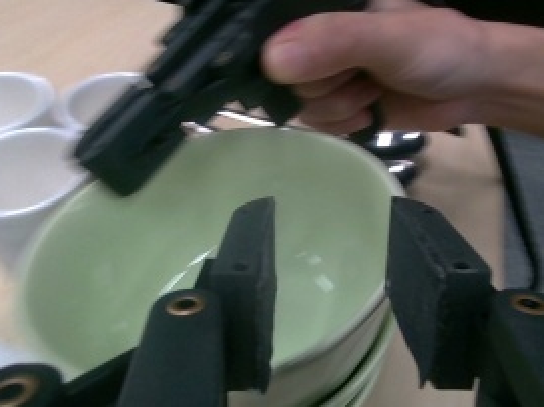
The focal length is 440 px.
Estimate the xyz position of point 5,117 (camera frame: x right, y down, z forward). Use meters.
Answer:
(-0.155, -0.050, 0.260)

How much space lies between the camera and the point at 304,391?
11.0cm

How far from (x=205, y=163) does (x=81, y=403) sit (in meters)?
0.134

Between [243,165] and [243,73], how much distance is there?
4.5 cm

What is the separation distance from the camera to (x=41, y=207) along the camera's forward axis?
19.0 centimetres

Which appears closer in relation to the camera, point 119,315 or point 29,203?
point 119,315

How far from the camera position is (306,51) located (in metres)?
0.155

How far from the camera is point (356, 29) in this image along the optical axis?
0.535 ft

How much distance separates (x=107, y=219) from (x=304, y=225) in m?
0.081

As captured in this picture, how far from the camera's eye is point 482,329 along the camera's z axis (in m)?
0.071

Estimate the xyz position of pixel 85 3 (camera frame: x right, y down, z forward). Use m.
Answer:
(-0.200, -0.216, 0.475)

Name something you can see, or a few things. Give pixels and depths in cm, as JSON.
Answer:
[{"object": "green bowl", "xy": [167, 245], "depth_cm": 18.8}]

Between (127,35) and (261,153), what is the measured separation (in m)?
0.318

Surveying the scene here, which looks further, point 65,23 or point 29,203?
point 65,23

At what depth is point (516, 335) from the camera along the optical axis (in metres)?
0.059

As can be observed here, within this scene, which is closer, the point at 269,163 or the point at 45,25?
the point at 269,163

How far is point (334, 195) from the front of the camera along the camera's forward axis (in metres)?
0.180

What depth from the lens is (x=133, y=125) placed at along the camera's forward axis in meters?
0.161
